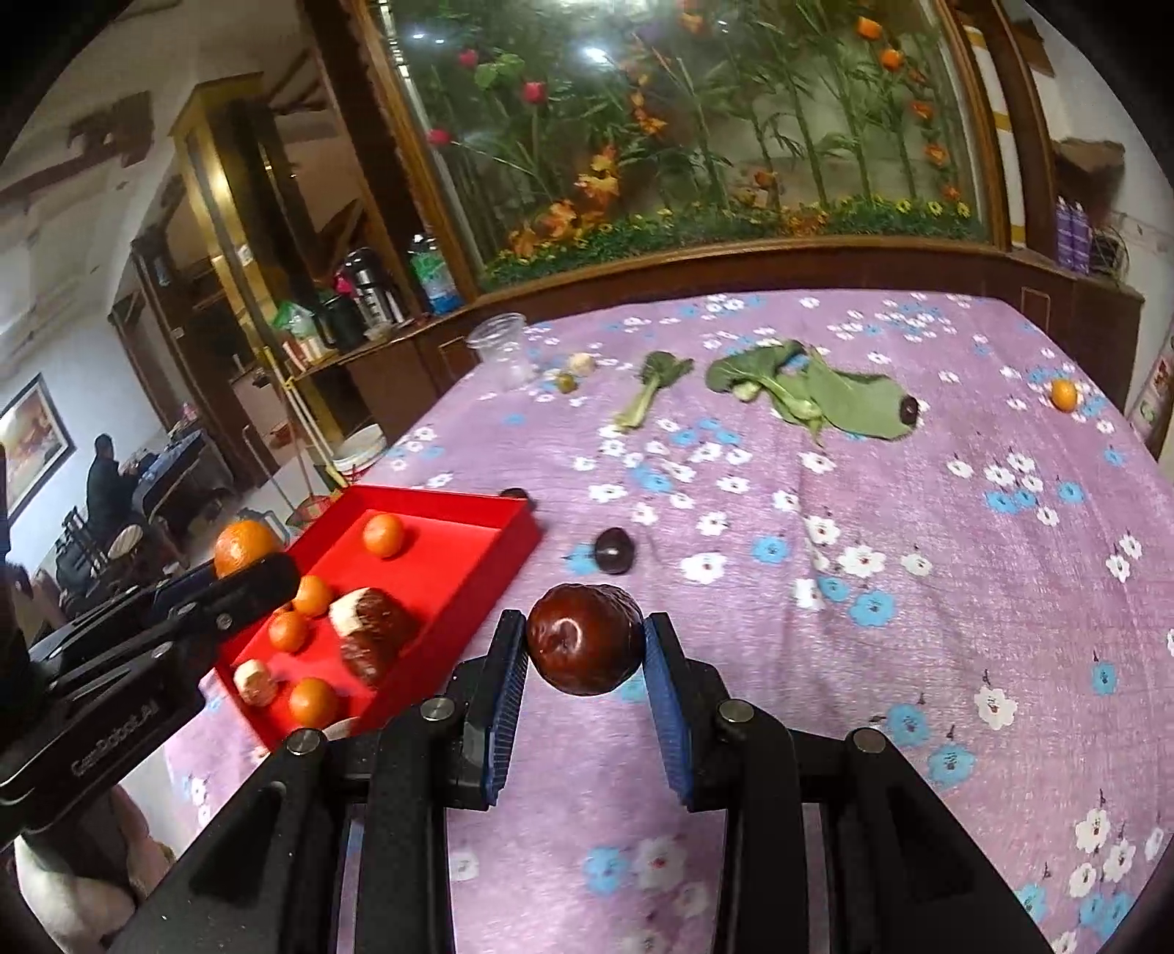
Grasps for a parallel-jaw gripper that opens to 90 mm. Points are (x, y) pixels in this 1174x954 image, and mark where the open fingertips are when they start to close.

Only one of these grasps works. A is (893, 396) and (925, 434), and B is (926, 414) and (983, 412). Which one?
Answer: A

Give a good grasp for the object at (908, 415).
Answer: [[887, 410], [930, 418]]

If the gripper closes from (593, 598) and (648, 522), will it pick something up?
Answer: Yes

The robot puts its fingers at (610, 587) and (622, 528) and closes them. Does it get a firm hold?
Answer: Yes

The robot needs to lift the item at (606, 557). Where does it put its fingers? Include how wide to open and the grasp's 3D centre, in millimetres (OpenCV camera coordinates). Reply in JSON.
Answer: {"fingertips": [[579, 569], [652, 544]], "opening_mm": 48, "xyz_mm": [22, 31, 278]}

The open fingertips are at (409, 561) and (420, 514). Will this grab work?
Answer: No

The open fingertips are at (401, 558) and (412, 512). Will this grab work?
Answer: No

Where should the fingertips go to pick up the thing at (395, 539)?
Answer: [[360, 561], [418, 521]]

